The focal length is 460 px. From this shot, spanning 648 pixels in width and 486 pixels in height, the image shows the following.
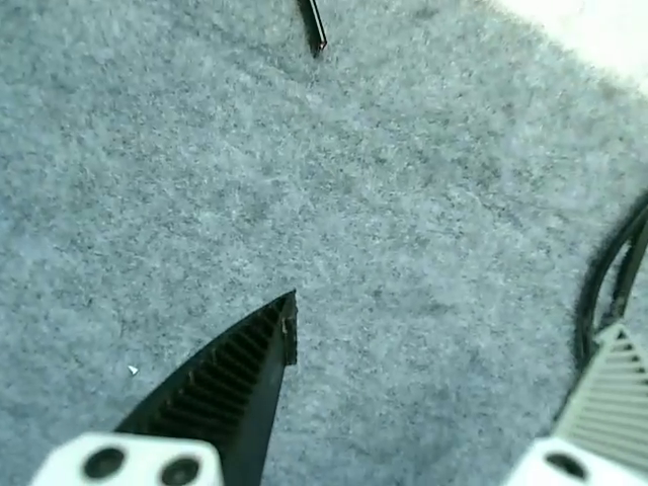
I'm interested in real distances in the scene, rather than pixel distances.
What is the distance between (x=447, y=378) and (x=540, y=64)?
0.339 ft

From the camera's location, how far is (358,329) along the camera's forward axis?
0.15m

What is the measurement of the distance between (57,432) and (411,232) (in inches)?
5.07

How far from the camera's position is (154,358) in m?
0.14

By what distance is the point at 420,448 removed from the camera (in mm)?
150

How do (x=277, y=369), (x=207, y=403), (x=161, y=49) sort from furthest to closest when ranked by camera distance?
(x=161, y=49) > (x=277, y=369) > (x=207, y=403)

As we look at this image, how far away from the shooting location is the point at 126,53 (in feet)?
0.45

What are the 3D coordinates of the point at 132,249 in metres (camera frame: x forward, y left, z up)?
(0.142, 0.059, -0.002)

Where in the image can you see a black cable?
(608, 267)

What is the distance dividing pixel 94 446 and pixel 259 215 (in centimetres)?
8.2

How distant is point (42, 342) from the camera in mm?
143

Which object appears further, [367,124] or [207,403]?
[367,124]

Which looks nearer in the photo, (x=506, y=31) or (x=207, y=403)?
(x=207, y=403)

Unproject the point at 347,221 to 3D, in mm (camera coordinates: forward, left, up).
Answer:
(144, -7, 7)

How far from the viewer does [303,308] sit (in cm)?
14.5

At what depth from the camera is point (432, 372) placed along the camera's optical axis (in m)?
0.15

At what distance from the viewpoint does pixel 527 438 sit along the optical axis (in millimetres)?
152

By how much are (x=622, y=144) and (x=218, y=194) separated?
0.13m
